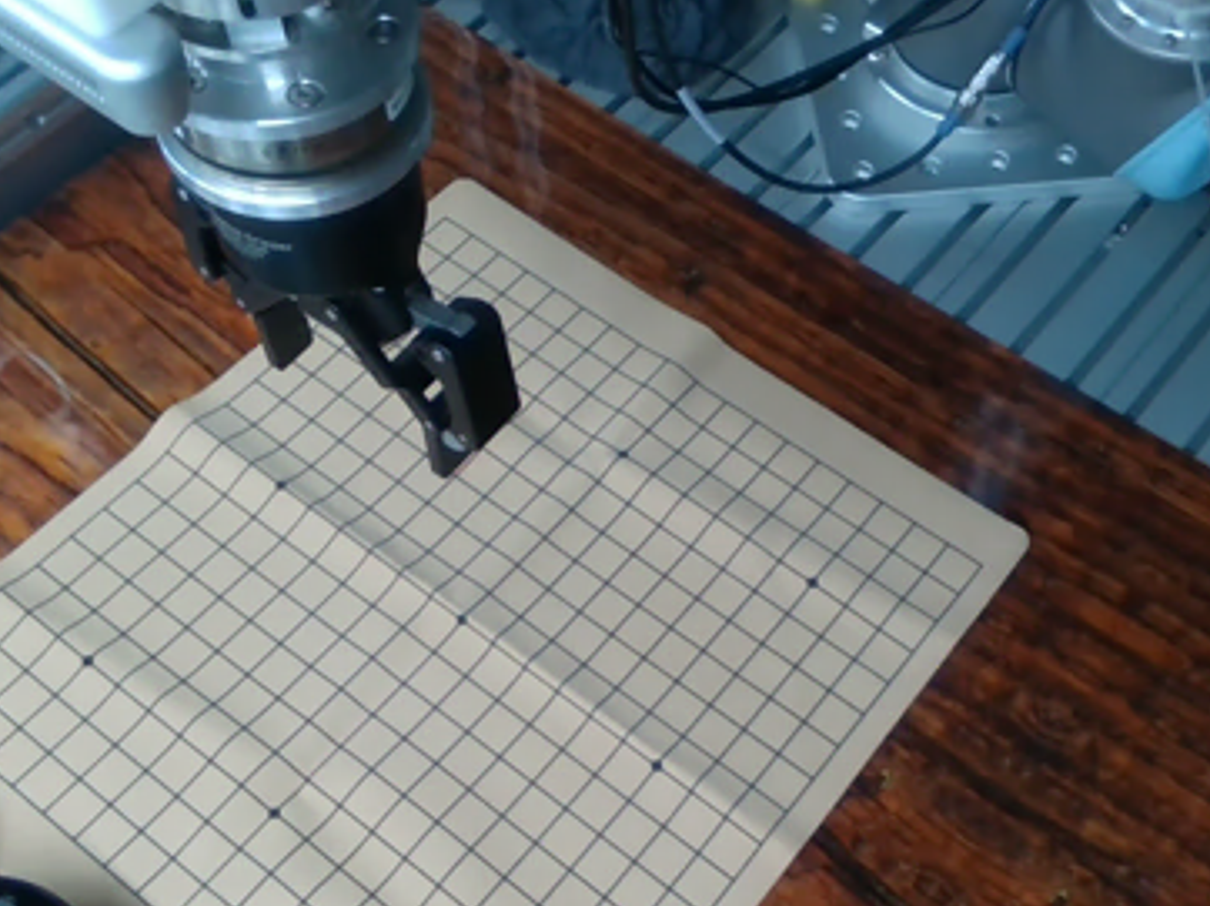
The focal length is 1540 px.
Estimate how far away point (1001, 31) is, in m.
0.92
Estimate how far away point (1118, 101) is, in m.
0.88
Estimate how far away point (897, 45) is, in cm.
100.7
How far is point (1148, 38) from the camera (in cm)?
83.0
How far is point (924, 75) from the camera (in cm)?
99.9
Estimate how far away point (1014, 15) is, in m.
0.91
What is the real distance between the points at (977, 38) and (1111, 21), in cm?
11.5
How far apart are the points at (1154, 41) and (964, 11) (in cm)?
14.4
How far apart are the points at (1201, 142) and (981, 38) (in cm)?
15.6
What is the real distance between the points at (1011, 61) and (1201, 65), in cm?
12.9
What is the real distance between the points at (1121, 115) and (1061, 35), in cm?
6.0
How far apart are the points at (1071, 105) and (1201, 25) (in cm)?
10.3
